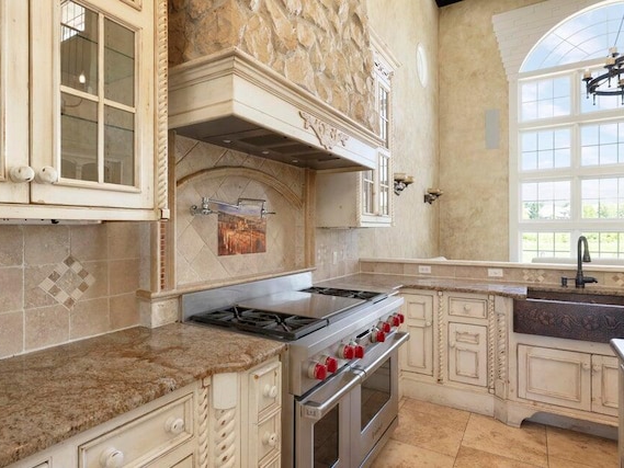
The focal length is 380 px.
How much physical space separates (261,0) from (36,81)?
915 mm

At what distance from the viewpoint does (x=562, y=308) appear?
258 centimetres

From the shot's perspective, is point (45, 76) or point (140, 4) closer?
point (45, 76)

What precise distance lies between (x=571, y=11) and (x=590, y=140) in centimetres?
191

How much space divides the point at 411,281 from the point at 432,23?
4.81 metres

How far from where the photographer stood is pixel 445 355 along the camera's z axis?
3.05 metres

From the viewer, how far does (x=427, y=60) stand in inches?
226

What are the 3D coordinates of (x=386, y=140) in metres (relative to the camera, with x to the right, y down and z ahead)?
(0.67, -0.84, 3.43)

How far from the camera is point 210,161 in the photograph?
1985 mm

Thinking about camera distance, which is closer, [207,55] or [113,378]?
[113,378]

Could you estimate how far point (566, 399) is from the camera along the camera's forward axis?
2.62m

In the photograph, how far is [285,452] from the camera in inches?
58.4

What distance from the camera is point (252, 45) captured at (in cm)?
146

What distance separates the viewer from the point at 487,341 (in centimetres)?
288

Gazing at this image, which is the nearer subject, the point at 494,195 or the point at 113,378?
the point at 113,378

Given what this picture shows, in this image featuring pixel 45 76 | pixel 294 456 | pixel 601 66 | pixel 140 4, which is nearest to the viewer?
pixel 45 76

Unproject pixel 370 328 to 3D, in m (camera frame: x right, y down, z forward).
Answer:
(0.32, 0.51, 2.07)

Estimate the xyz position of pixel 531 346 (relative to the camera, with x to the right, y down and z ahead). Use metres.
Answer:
(1.55, 0.80, 2.73)

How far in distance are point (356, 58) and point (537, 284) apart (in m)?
2.24

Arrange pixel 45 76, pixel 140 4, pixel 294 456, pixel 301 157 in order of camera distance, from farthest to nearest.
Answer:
pixel 301 157 → pixel 294 456 → pixel 140 4 → pixel 45 76

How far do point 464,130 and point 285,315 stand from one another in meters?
5.52

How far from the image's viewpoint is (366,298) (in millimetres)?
2337

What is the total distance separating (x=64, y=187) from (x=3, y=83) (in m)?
0.28
